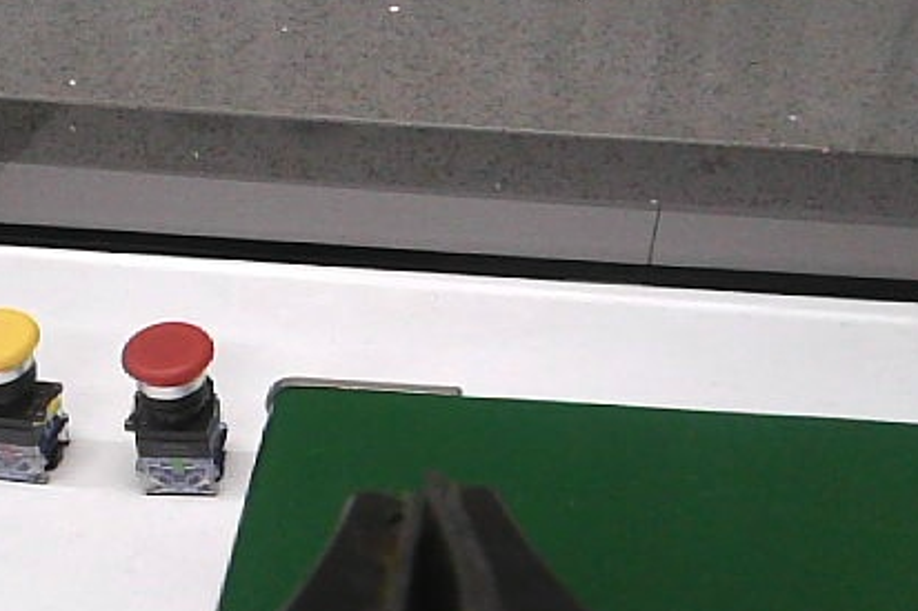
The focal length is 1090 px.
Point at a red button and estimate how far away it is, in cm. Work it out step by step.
Location: (170, 354)
Edge pixels: (123, 354), (212, 354)
Span in pixels = 212 - 123 = 89 px
Actual span: about 3.7 cm
Depth = focal length * actual span / span in pixels = 1090 * 3.7 / 89 = 45.3 cm
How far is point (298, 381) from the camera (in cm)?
45.5
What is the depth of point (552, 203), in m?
0.608
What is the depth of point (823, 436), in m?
0.433
